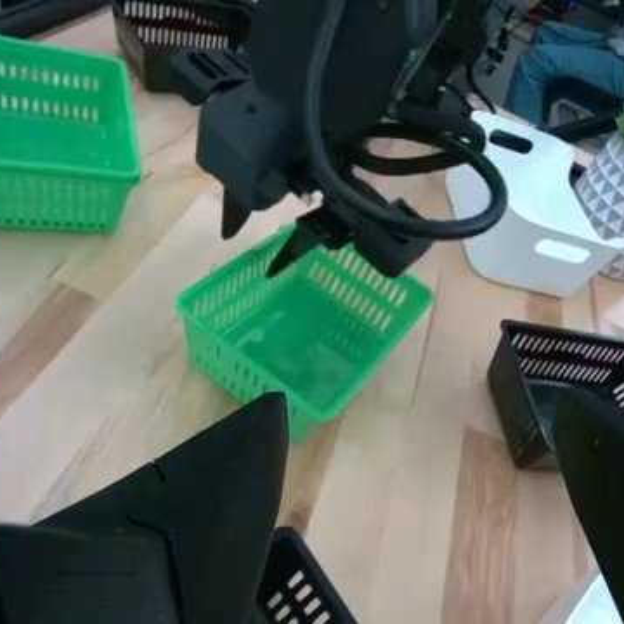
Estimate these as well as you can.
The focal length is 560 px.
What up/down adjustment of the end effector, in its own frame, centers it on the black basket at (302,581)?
down by 14.9 centimeters
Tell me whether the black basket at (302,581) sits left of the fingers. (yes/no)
yes
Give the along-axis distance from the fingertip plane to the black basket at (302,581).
10.7 centimeters
